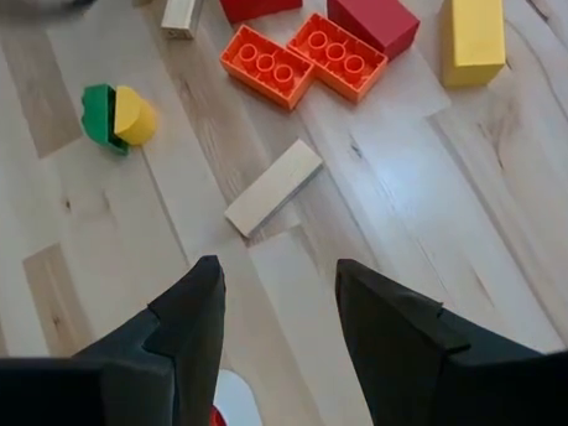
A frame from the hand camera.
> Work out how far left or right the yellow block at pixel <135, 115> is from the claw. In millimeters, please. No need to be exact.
93 millimetres left
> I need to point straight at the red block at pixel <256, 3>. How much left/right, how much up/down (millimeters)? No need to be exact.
3 millimetres left, then 93 millimetres up
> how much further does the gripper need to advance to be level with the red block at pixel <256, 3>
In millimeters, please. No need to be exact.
approx. 246 millimetres
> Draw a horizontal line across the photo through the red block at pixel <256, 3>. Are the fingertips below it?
yes
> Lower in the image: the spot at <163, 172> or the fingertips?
the fingertips
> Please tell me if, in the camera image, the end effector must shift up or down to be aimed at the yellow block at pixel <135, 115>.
up
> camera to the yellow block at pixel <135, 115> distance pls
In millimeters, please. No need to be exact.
approx. 300 millimetres
